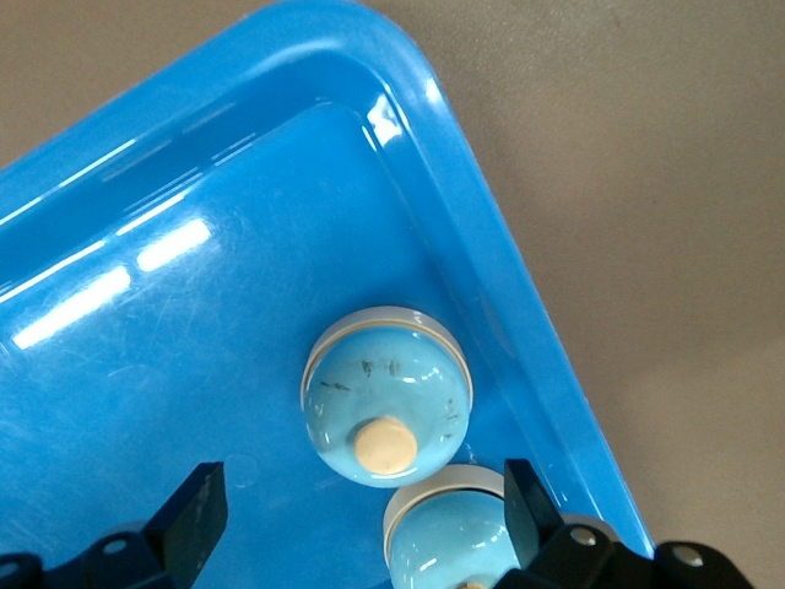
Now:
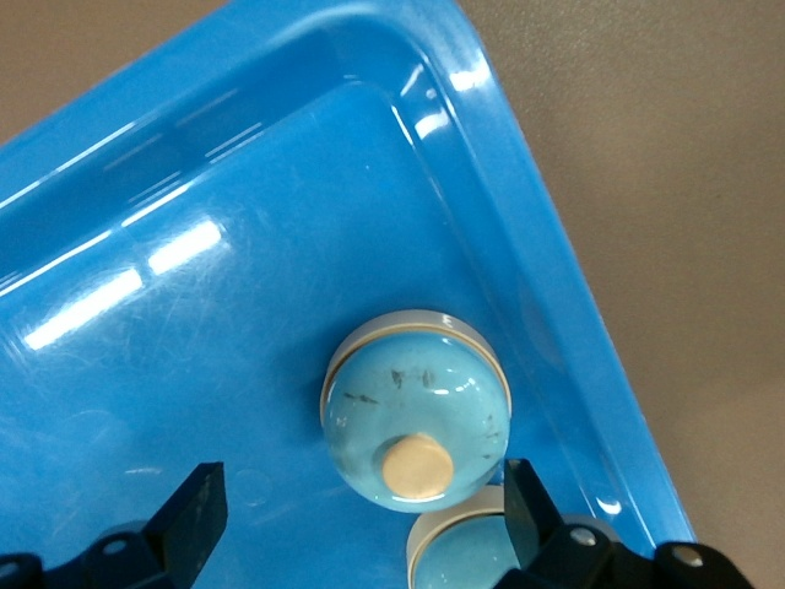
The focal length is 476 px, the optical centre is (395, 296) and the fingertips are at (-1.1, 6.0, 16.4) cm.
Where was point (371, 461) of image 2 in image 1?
[345, 441]
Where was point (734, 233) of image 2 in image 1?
[669, 234]
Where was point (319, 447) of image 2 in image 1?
[301, 430]
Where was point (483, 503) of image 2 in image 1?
[450, 480]
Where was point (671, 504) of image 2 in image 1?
[614, 478]
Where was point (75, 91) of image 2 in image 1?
[75, 115]
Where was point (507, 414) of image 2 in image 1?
[467, 397]
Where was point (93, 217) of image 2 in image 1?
[91, 226]
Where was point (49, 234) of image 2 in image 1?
[49, 244]
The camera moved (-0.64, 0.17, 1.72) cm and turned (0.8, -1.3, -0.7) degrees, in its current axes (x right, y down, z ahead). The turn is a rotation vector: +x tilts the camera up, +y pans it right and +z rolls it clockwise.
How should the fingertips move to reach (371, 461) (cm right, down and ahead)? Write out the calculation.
Match in image 1: (345, 441)
Lens distortion: small
Corrected for the turn = (345, 441) rotated by (-0.8, 1.3, 0.7) degrees = (354, 447)
Disparity in x = 354 - 371 = -17 px
Pixels from centre = 354 - 395 = -41 px
Depth = (focal length * move right - pixels from centre * move ahead) / disparity = (476 * (-0.64) - (-41) * 1.72) / (-17) = (-304.64 - (-70.52)) / (-17) = -234.12 / (-17) = 13.8 cm
Right of the camera = (x - centre x) * depth / focal length = (371 - 395) * 13.8 / 476 = -0.7 cm
Down from the camera = (y - centre y) * depth / focal length = (461 - 296) * 13.8 / 476 = 4.8 cm
Offset = (right, down, depth) - fingertips = (-0.7, 4.8, 13.8) - (-1.1, 6.0, 16.4) = (0.4, -1.2, -2.6) cm
Between the fingers? maybe
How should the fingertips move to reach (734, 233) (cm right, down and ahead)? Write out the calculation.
Match in image 1: (669, 234)
Lens distortion: small
Corrected for the turn = (669, 234) rotated by (-0.8, 1.3, 0.7) degrees = (684, 243)
Disparity in x = 684 - 734 = -50 px
Pixels from centre = 684 - 395 = 289 px
Depth = (focal length * move right - pixels from centre * move ahead) / disparity = (476 * (-0.64) - 289 * 1.72) / (-50) = (-304.64 - 497.08) / (-50) = -801.72 / (-50) = 16.0 cm
Right of the camera = (x - centre x) * depth / focal length = (734 - 395) * 16.0 / 476 = 11.4 cm
Down from the camera = (y - centre y) * depth / focal length = (233 - 296) * 16.0 / 476 = -2.1 cm
Offset = (right, down, depth) - fingertips = (11.4, -2.1, 16.0) - (-1.1, 6.0, 16.4) = (12.5, -8.1, -0.4) cm
Between the fingers? no
